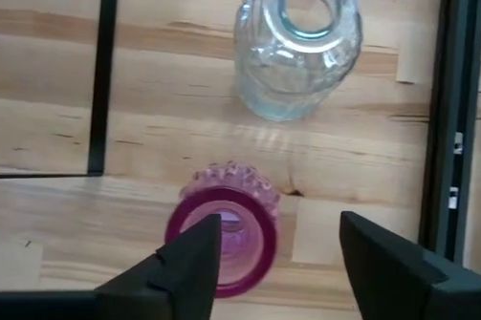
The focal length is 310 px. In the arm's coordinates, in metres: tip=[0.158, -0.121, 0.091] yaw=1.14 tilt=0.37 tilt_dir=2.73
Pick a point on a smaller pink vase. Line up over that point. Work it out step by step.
Smaller pink vase: pixel (229, 191)
Spot straight below the gripper: (283, 225)
Error right in the picture ≈ -0.018 m
Error up in the picture ≈ 0.011 m
Picture right, in the arm's axes = (cos(yaw), sin(yaw)) = (cos(1.14), sin(1.14)) = (0.418, 0.909)
Picture up, in the arm's axes = (-sin(yaw), cos(yaw)) = (-0.909, 0.418)
Move = error right × picture right + error up × picture up = -0.018 × (0.418, 0.909) + 0.011 × (-0.909, 0.418) = (-0.018, -0.012) m
Target = tip + move = (0.158, -0.121) + (-0.018, -0.012) = (0.140, -0.133) m
Distance to move = √((-0.018)² + (-0.012)²) = 0.022 m
Lined up already (within 0.02 m)? 0.022 ≥ 0.02, so no
